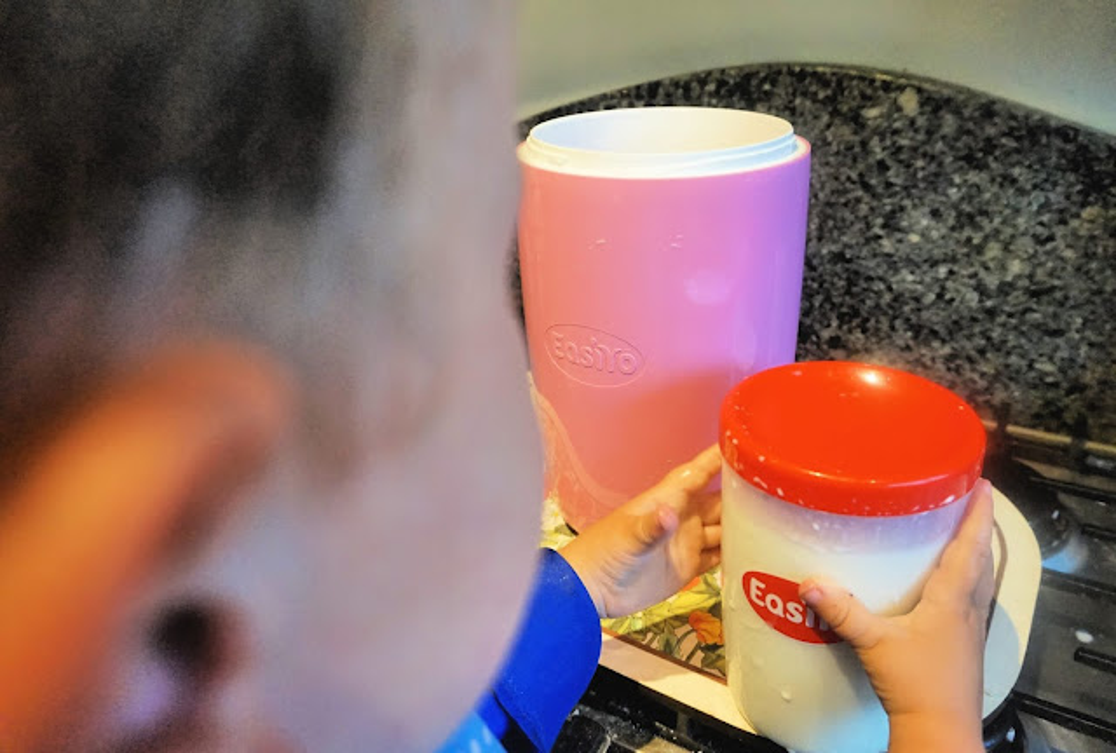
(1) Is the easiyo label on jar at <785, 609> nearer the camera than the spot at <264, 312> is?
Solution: no
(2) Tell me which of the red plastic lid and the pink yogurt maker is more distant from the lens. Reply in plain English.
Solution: Of the pair the red plastic lid and the pink yogurt maker, the one farther out is the pink yogurt maker.
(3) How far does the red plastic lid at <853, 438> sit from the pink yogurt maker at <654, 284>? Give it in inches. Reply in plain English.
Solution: The straight-line distance between the pink yogurt maker at <654, 284> and the red plastic lid at <853, 438> is 5.4 inches.
